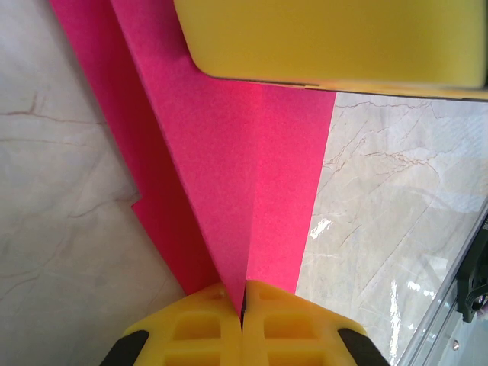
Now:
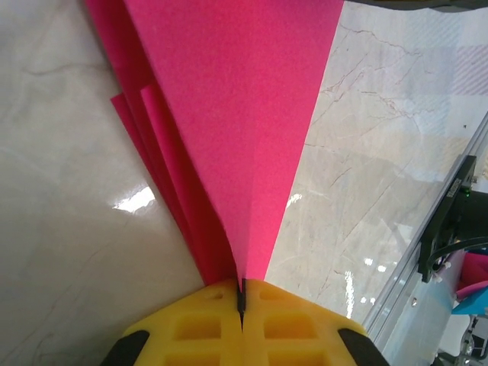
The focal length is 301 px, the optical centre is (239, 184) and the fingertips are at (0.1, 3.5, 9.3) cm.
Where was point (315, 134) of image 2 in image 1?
[318, 204]
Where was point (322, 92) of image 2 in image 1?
[323, 166]
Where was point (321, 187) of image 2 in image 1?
[329, 249]
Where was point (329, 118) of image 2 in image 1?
[332, 187]
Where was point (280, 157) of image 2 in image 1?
[287, 228]
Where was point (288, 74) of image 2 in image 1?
[290, 155]
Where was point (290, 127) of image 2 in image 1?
[296, 201]
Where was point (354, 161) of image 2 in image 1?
[364, 218]
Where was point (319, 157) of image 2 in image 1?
[324, 223]
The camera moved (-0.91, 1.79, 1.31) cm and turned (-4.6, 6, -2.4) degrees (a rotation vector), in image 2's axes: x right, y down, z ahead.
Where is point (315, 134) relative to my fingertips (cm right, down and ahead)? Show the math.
Same point in image 1: (318, 204)
Lens distortion: small
With the camera's turn undone = (318, 204) rotated by (4.6, -6, 2.4) degrees = (285, 182)
Shift in y = 182 - 134 = 48 px
Pixels from centre = 182 - 184 = -2 px
Depth = (focal length * move down - pixels from centre * move ahead) / shift = (301 * 1.79 - (-2) * 1.31) / 48 = (538.79 - (-2.62)) / 48 = 541.41 / 48 = 11.3 cm
Right of the camera = (x - centre x) * depth / focal length = (315 - 239) * 11.3 / 301 = 2.9 cm
Down from the camera = (y - centre y) * depth / focal length = (134 - 184) * 11.3 / 301 = -1.9 cm
Offset = (right, down, depth) - fingertips = (2.9, -1.9, 11.3) - (0.1, 3.5, 9.3) = (2.8, -5.4, 2.0) cm
Is that point where the fingertips would close? no
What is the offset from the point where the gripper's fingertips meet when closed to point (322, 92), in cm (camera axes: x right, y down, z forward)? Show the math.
Same point in image 1: (323, 166)
Lens distortion: small
With the camera's turn undone = (323, 166) rotated by (4.6, -6, 2.4) degrees = (292, 145)
Shift in y = 145 - 92 = 53 px
Pixels from centre = 145 - 184 = -39 px
Depth = (focal length * move down - pixels from centre * move ahead) / shift = (301 * 1.79 - (-39) * 1.31) / 53 = (538.79 - (-51.09)) / 53 = 589.88 / 53 = 11.1 cm
Right of the camera = (x - centre x) * depth / focal length = (322 - 239) * 11.1 / 301 = 3.1 cm
Down from the camera = (y - centre y) * depth / focal length = (92 - 184) * 11.1 / 301 = -3.4 cm
Offset = (right, down, depth) - fingertips = (3.1, -3.4, 11.1) - (0.1, 3.5, 9.3) = (3.0, -6.9, 1.8) cm
Is that point where the fingertips would close? no
